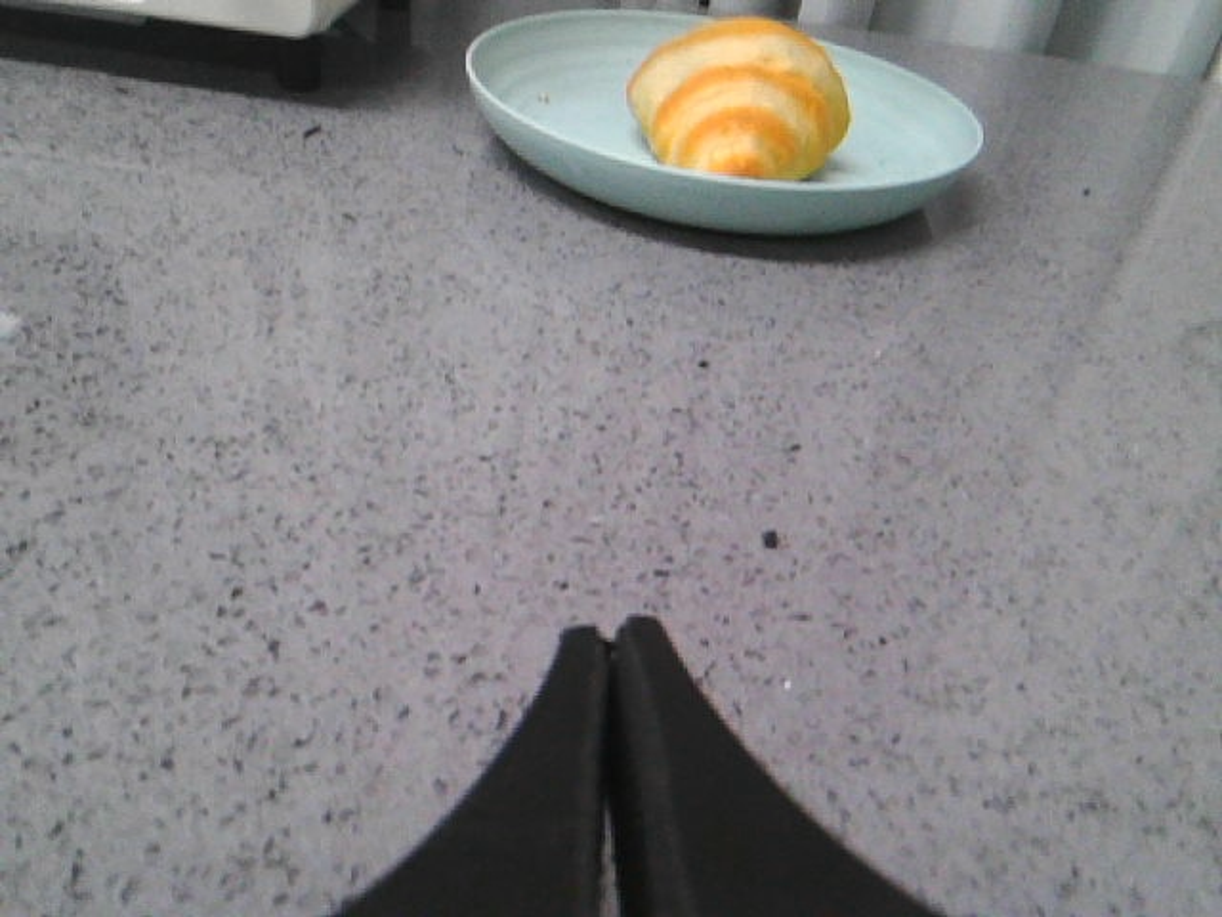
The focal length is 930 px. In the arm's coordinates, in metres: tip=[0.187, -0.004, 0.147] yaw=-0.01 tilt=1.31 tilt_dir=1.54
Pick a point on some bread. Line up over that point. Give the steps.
Bread: at (743, 100)
Spot straight below the gripper: (603, 865)
Error right in the image ≈ 0.046 m
Error up in the image ≈ 0.253 m
Image right, in the arm's axes = (cos(yaw), sin(yaw)) = (cos(-0.01), sin(-0.01)) = (1.000, -0.010)
Image up, in the arm's axes = (-sin(yaw), cos(yaw)) = (0.010, 1.000)
Move = error right · image right + error up · image up = 0.046 · (1.000, -0.010) + 0.253 · (0.010, 1.000) = (0.049, 0.253) m
New position = tip + move = (0.187, -0.004) + (0.049, 0.253) = (0.236, 0.249) m
Distance to move = √(0.049² + 0.253²) = 0.258 m
Lined up already (within 0.02 m)? 0.258 ≥ 0.02, so no
